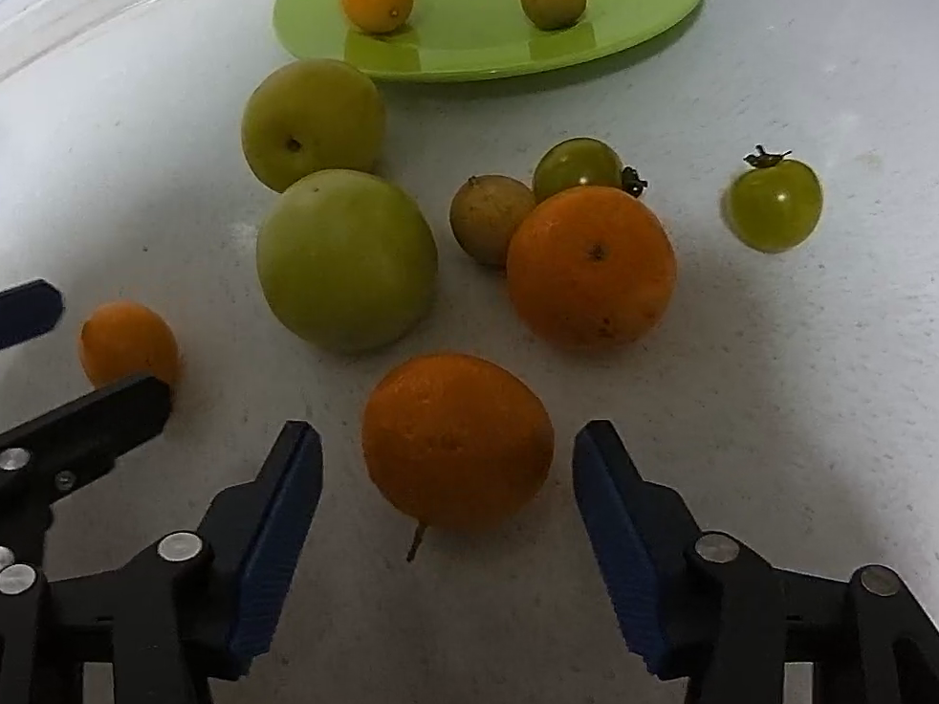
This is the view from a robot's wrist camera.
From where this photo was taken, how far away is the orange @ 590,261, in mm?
~132 millimetres
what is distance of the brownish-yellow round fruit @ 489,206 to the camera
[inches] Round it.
~6 inches
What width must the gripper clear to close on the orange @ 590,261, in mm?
~41 millimetres
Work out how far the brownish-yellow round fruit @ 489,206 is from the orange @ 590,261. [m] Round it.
~0.04 metres
